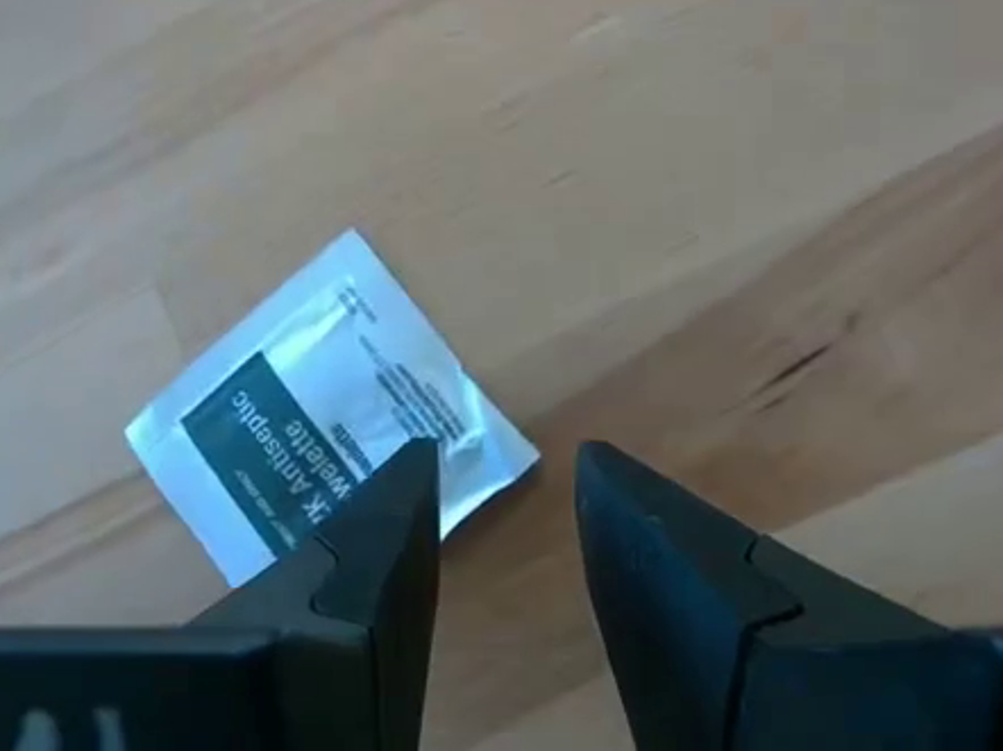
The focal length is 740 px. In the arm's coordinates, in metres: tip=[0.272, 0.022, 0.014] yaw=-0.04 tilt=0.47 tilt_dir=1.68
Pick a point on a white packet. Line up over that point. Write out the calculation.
White packet: pixel (332, 380)
Where the gripper would land: (517, 473)
Offset right in the image ≈ -0.032 m
Offset up in the image ≈ 0.017 m
Image right, in the arm's axes = (cos(yaw), sin(yaw)) = (cos(-0.04), sin(-0.04)) = (0.999, -0.040)
Image up, in the arm's axes = (-sin(yaw), cos(yaw)) = (0.040, 0.999)
Move = offset right × image right + offset up × image up = -0.032 × (0.999, -0.040) + 0.017 × (0.040, 0.999) = (-0.031, 0.018) m
Goal = tip + move = (0.272, 0.022) + (-0.031, 0.018) = (0.241, 0.040) m
Distance to move = √((-0.031)² + 0.018²) = 0.036 m
Already lined up (within 0.02 m)? 0.036 ≥ 0.02, so no
